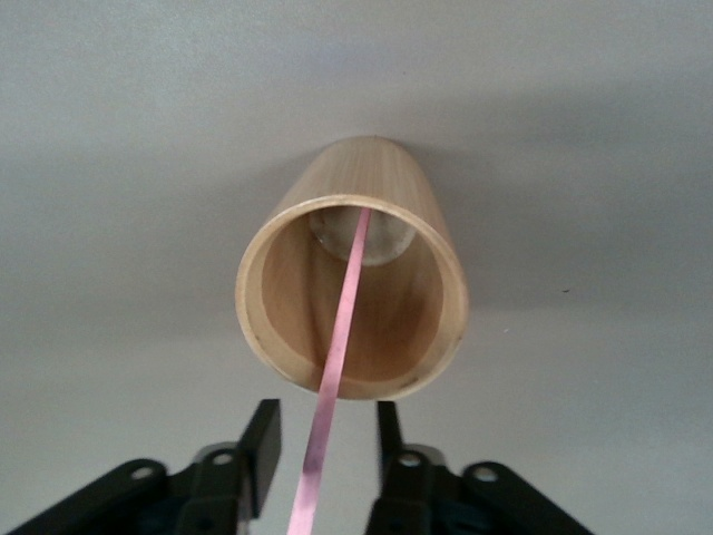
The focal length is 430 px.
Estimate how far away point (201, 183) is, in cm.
26.1
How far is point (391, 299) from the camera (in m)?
0.22
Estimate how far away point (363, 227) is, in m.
0.20
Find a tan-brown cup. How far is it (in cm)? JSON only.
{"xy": [409, 322], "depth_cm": 19.1}
